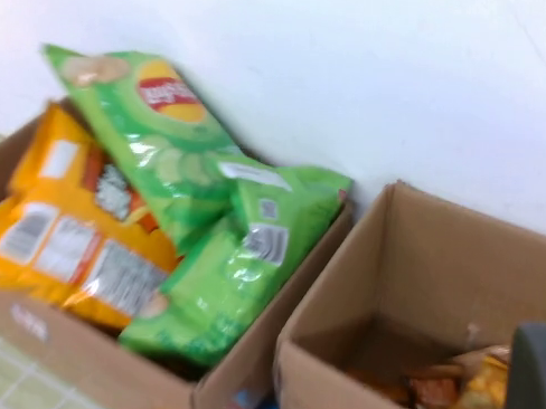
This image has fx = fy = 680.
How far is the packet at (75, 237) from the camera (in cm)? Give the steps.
True size ≈ 12.4 cm
Endpoints: (11, 196), (154, 287)
Size in pixels = √((154 - 11)² + (287 - 196)²) = 169 px
Depth = focal length × true size / size in pixels = 680 × 12.4 / 169 = 49.9 cm
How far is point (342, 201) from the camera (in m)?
0.545
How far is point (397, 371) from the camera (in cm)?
60.1
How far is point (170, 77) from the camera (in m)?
0.556
